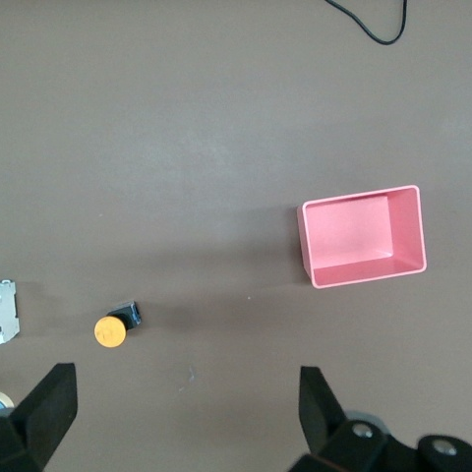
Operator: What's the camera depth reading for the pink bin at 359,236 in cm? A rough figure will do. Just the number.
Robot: 53
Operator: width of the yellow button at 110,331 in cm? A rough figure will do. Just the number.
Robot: 4
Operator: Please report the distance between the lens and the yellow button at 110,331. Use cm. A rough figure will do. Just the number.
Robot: 46
